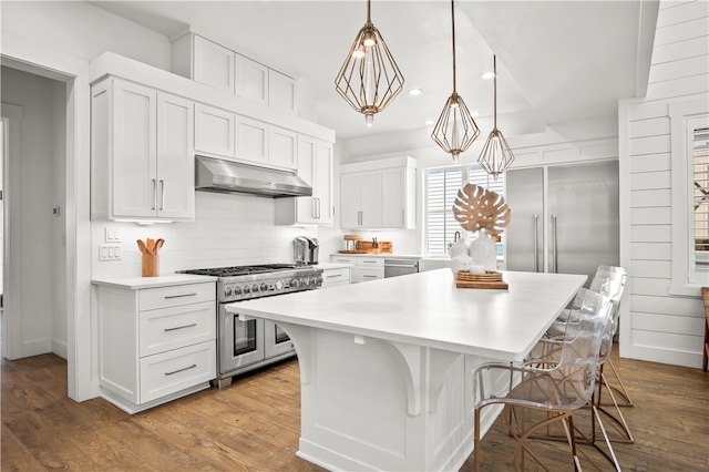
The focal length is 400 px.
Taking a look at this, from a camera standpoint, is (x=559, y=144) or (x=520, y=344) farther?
(x=559, y=144)

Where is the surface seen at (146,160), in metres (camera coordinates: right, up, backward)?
(-1.57, 0.57, -3.06)

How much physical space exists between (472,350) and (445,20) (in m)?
2.82

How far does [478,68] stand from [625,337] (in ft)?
9.88

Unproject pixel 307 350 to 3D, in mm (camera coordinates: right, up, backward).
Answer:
(-236, -575, -2027)

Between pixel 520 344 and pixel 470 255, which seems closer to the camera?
pixel 520 344

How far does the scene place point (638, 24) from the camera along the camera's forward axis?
99.0 inches

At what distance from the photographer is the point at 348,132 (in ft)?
21.2

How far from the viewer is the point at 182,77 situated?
3.37m

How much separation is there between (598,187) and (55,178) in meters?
5.74

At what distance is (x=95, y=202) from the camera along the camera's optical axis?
2.97 m

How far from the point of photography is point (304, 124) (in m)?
4.39

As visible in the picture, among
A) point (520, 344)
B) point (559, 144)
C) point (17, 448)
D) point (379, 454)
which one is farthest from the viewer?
point (559, 144)

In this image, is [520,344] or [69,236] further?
[69,236]

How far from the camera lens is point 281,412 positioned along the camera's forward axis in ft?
8.86

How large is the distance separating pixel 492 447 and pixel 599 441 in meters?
0.63

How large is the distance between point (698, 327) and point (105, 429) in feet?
15.7

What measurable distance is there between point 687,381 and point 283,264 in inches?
148

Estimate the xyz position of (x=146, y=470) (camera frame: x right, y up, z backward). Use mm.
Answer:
(-1044, -1178, -2031)

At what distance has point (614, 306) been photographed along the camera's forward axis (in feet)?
6.26

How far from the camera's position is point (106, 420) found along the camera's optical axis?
2598 mm

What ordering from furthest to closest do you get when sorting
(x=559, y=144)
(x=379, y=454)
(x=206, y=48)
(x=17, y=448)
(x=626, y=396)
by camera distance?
(x=559, y=144)
(x=206, y=48)
(x=626, y=396)
(x=17, y=448)
(x=379, y=454)

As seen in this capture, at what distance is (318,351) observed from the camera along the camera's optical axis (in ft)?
6.62
